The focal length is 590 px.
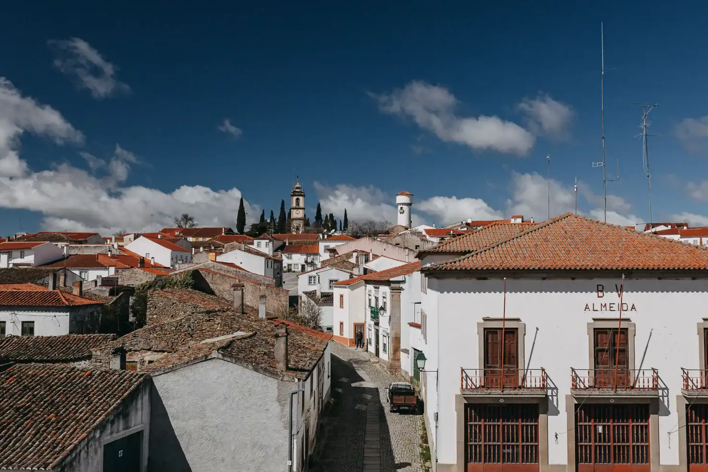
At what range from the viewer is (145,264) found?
64.4 metres

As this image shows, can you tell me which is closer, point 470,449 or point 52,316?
point 470,449

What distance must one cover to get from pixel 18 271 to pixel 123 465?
39.2 m

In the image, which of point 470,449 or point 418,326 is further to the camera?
point 418,326

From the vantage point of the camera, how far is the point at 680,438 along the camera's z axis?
669 inches

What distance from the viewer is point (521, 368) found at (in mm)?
17315

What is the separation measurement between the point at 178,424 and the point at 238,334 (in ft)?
17.4

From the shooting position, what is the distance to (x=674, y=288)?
17.3 meters

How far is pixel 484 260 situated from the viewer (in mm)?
17783

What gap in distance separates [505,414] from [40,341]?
795 inches

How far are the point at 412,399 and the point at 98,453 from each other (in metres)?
14.9

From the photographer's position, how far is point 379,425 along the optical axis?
2431 centimetres

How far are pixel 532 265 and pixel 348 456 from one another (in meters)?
9.36

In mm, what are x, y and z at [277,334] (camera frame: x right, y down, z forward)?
(-2299, 2986, 17844)

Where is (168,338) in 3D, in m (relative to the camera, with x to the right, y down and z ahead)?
(-6.97, 3.89, 22.51)

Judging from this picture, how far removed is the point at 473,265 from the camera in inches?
689

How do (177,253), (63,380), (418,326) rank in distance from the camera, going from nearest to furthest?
(63,380) < (418,326) < (177,253)

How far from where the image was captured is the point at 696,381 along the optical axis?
17.0 meters

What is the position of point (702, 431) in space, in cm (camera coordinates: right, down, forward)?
(1035, 580, 1708)

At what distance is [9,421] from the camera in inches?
571

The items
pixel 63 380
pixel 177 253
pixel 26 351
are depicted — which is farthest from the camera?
pixel 177 253

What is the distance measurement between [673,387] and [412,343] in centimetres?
1634
